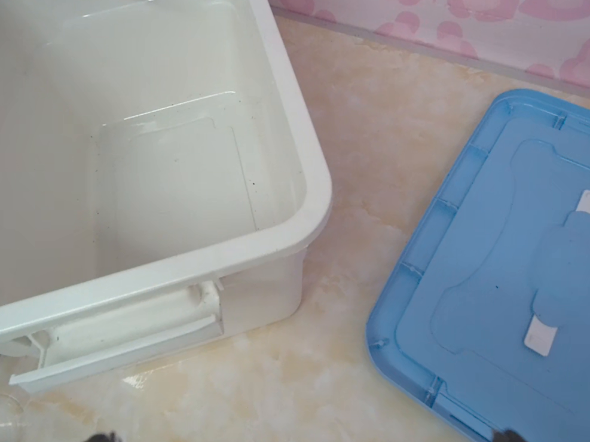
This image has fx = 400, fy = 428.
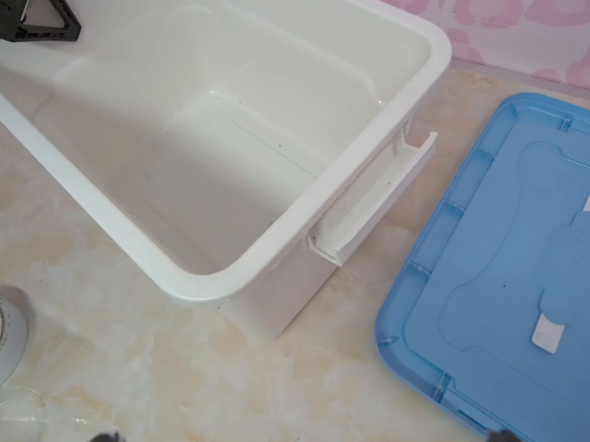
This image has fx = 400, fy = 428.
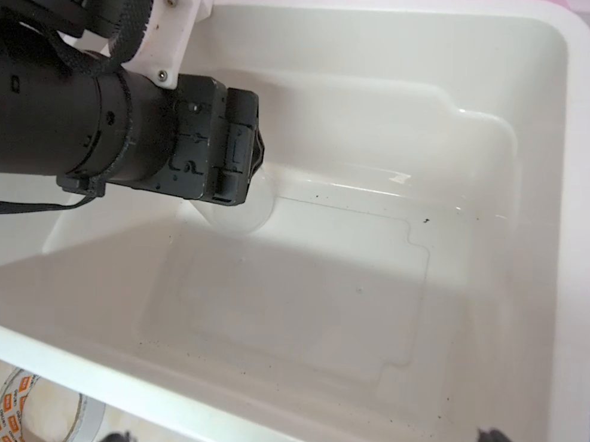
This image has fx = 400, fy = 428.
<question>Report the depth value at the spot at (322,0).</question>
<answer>24.4 cm</answer>
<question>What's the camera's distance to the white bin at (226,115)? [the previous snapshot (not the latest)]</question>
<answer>46.5 cm</answer>
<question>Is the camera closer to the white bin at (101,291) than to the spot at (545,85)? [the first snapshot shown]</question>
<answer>Yes</answer>
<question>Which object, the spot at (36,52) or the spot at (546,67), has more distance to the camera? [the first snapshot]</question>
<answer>The spot at (546,67)</answer>
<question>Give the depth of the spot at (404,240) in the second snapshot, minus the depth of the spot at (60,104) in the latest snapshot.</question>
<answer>22.7 cm</answer>
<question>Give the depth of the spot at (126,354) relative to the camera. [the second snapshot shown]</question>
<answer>36.1 cm</answer>
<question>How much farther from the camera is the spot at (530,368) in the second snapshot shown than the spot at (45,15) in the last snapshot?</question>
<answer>17.2 cm</answer>
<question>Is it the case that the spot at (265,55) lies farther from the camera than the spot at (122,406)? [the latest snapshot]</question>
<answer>Yes</answer>
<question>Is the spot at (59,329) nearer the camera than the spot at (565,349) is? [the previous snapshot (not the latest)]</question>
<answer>No</answer>
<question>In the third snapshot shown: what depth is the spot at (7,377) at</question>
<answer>38.3 cm</answer>
